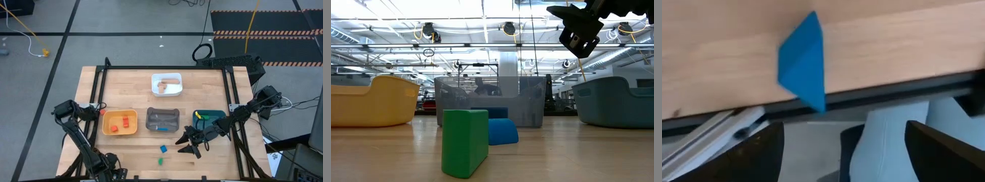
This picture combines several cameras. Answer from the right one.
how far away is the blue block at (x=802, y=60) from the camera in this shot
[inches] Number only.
3.9

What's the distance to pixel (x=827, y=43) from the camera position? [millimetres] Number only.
124

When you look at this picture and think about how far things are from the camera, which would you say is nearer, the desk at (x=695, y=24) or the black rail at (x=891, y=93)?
desk

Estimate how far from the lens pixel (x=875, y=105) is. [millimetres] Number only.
155

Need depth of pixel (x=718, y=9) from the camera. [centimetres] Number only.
10.7

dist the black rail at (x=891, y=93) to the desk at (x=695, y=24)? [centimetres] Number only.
11.8

